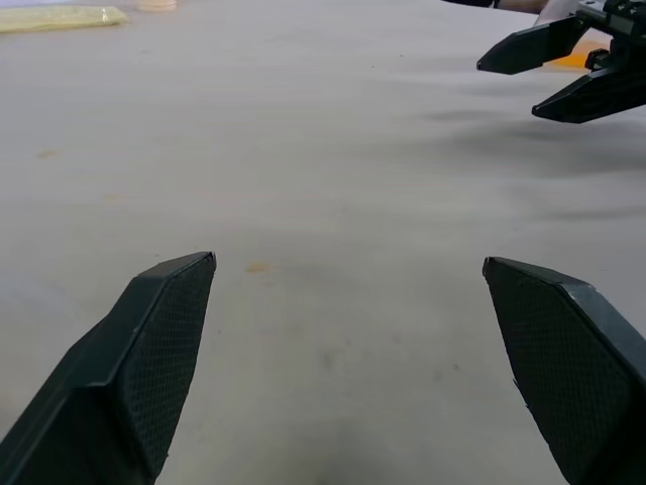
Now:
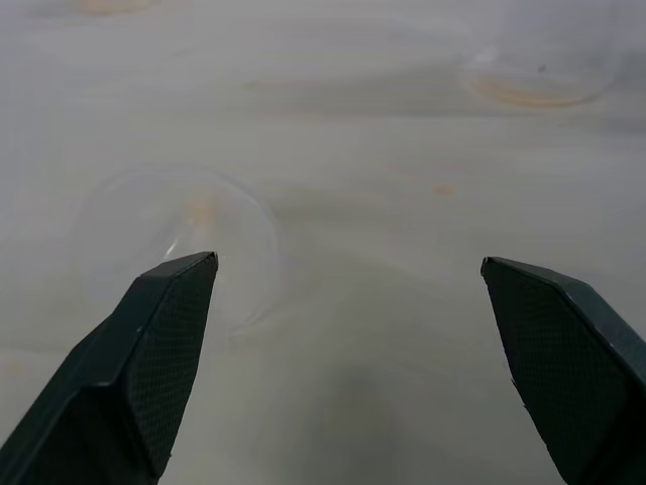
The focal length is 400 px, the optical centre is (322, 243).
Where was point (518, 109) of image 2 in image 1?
[331, 159]
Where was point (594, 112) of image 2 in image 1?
[398, 160]
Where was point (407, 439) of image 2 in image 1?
out of view
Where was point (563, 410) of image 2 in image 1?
on the gripper
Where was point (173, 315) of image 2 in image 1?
on the gripper
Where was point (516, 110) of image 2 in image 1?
[329, 160]
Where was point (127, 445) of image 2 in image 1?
on the gripper
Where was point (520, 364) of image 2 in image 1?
on the gripper
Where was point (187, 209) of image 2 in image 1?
out of view
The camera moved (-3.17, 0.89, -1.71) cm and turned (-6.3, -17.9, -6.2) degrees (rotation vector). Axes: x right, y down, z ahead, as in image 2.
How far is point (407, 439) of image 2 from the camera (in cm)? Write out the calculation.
Match in image 1: out of view, so can't triangulate
Depth by eye ≈ 9.7 cm
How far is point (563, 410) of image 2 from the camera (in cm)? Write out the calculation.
Match in image 1: it moves with the camera, so can't triangulate
Depth by eye ≈ 6.9 cm
